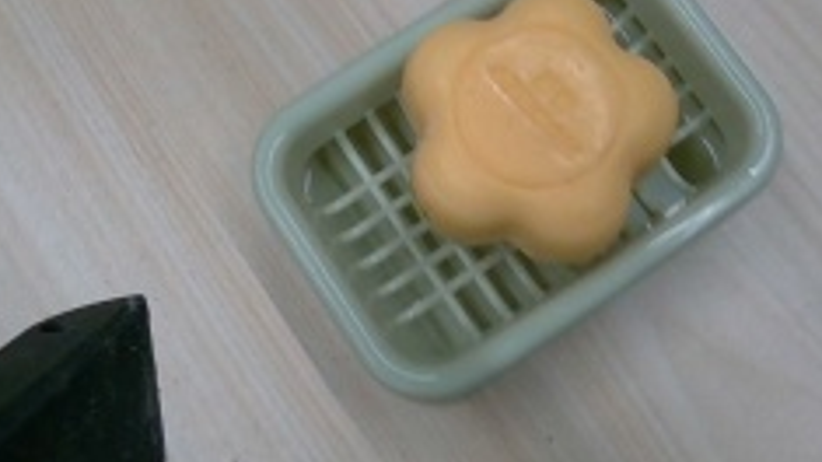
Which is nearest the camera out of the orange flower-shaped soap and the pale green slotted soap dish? orange flower-shaped soap
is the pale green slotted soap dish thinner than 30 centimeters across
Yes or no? yes
